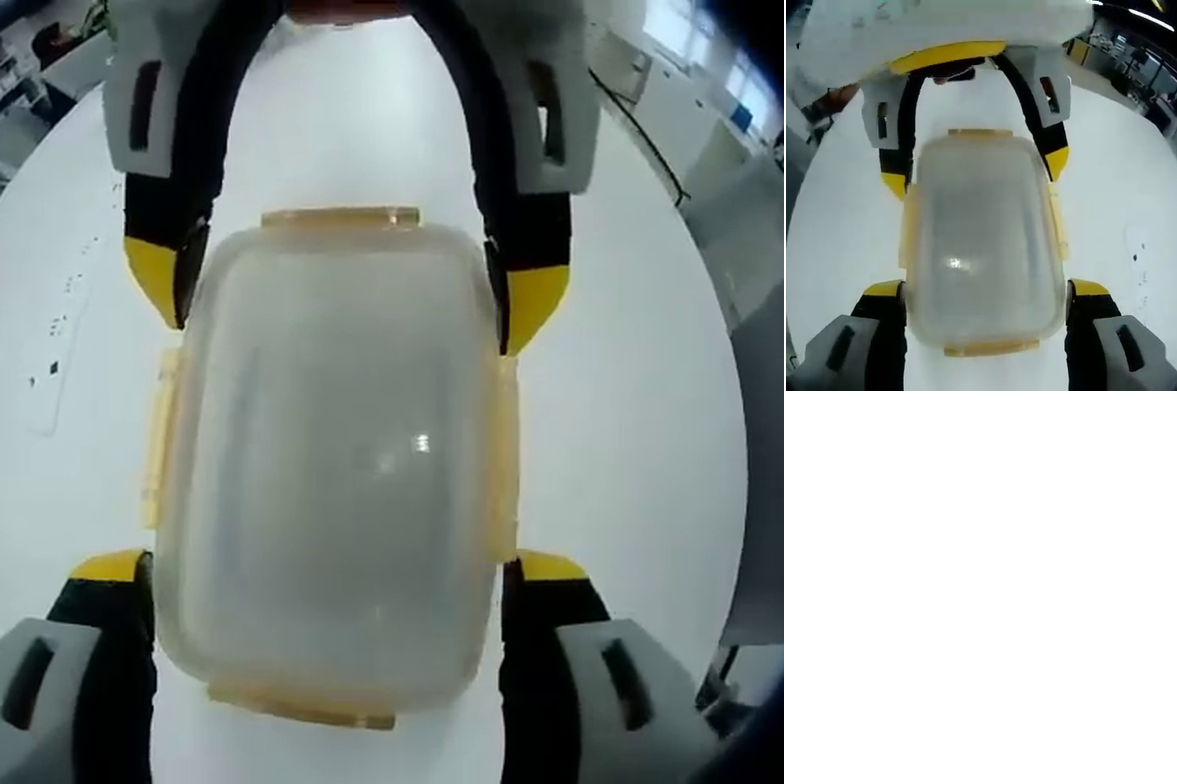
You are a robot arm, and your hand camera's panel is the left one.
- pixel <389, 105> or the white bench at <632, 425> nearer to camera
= white bench at <632, 425>
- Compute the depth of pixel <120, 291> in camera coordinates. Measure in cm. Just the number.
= 19.6
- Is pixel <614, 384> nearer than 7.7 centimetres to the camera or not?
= No
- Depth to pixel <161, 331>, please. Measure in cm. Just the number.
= 18.6
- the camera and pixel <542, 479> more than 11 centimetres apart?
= Yes
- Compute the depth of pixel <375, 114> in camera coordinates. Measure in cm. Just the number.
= 24.8
